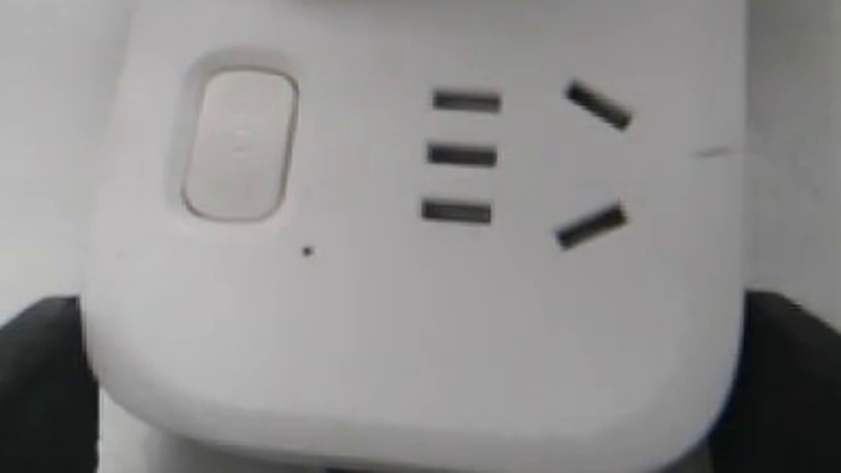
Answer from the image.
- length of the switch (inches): 0.7
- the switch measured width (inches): 0.4
